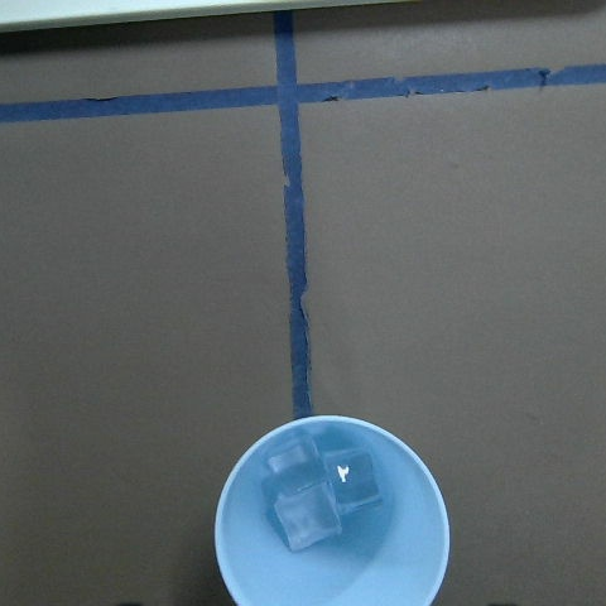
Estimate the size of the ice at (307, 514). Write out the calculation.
Real span ≈ 2.5 cm
Edges: (282, 525), (334, 504)
Apparent span = √((334 − 282)² + (525 − 504)²) = 56 px
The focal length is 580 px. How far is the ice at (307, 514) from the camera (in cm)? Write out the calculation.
Distance = focal length × real span / apparent span = 580 × 2.5 / 56 = 25.9 cm
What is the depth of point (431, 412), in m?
0.275
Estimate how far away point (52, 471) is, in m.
0.280
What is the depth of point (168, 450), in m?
0.278
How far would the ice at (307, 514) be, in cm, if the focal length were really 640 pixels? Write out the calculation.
Distance = focal length × real span / apparent span = 640 × 2.5 / 56 = 28.6 cm
